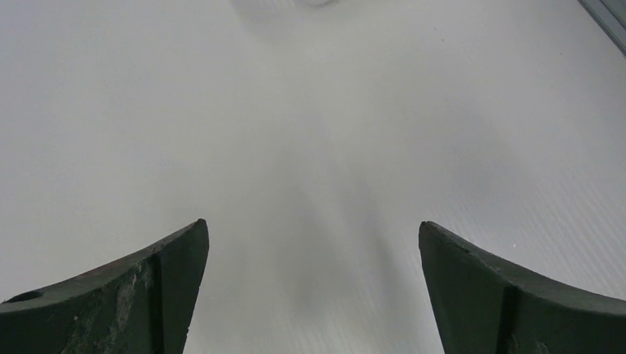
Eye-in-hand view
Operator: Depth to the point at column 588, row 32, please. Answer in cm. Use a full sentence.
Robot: Along the camera's viewing axis, the point at column 588, row 32 is 25.0 centimeters out.
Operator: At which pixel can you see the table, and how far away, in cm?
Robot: column 312, row 224, 25.2 centimeters
